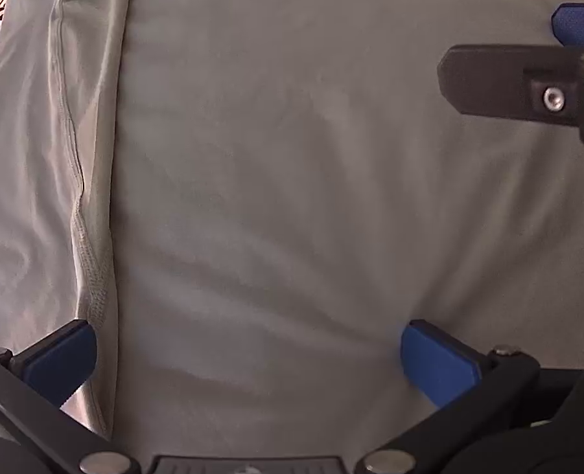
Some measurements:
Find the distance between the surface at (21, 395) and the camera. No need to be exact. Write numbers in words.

eight centimetres

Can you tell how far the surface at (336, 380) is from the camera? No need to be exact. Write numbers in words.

fourteen centimetres

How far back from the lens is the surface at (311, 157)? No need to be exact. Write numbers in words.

seventeen centimetres

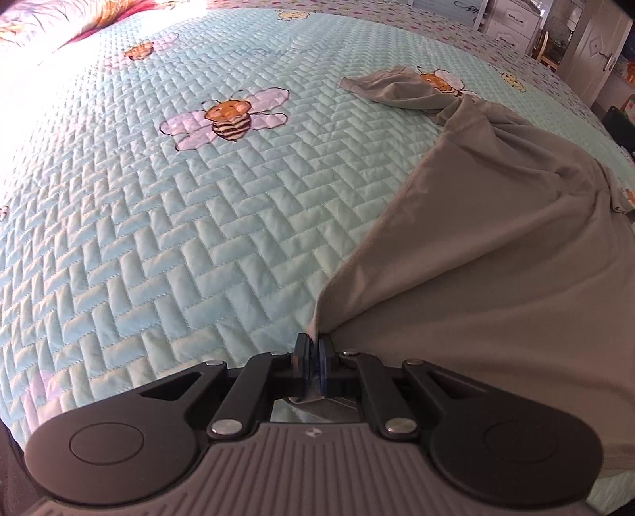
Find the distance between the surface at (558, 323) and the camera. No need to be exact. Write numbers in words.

sixteen centimetres

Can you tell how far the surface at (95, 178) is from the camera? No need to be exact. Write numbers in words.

twenty-two centimetres

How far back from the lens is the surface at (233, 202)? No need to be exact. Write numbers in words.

twenty-one centimetres

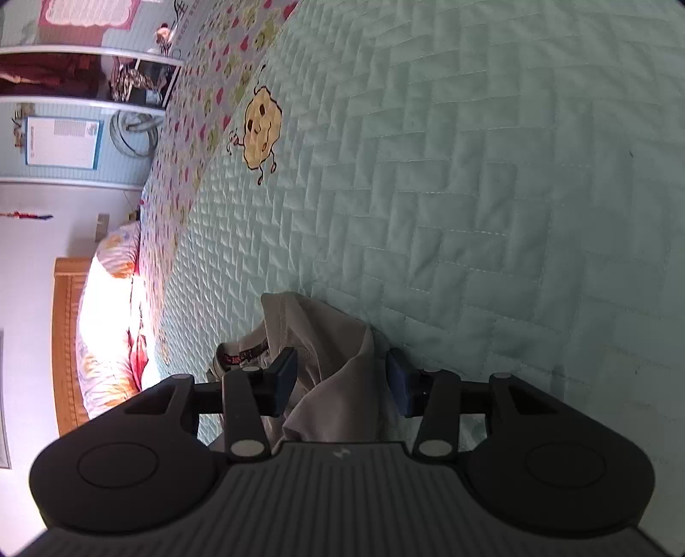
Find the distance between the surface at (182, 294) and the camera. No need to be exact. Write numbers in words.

forty-seven centimetres

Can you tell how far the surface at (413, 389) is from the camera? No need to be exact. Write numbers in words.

ten centimetres

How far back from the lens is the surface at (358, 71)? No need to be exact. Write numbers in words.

nineteen centimetres

